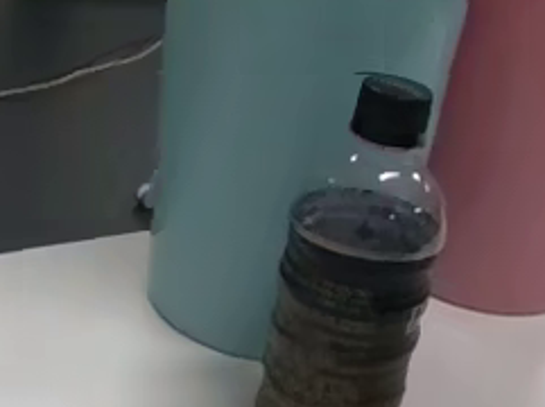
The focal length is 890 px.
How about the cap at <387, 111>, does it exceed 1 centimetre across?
yes

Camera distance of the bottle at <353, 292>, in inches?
about 14.5 inches

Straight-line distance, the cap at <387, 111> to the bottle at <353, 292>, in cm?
about 7.6 centimetres

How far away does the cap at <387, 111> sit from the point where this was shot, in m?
about 0.353 metres

